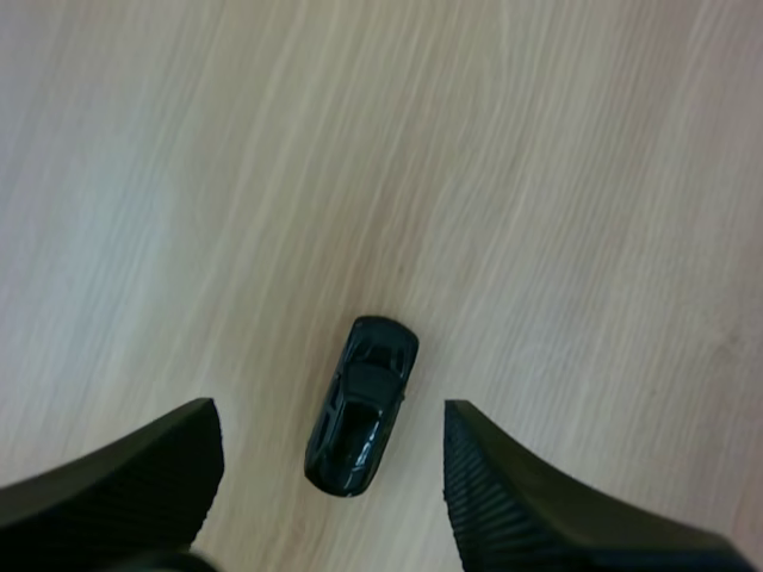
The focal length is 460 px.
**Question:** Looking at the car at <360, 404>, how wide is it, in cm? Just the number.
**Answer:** 2.7

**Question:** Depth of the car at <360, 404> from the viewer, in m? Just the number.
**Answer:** 0.169

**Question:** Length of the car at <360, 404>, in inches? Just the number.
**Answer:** 2.7

